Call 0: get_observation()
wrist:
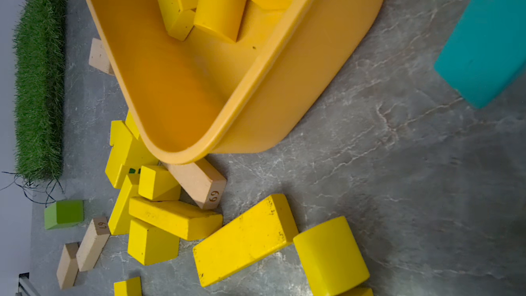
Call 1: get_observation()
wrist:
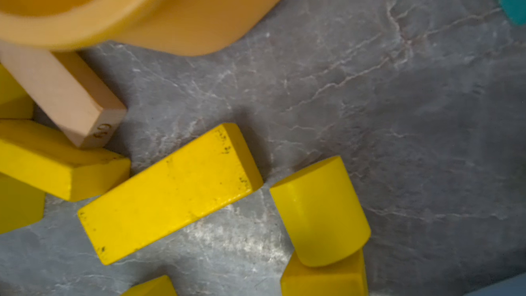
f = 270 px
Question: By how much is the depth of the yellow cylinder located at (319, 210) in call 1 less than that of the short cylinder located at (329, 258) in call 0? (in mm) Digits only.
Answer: 34

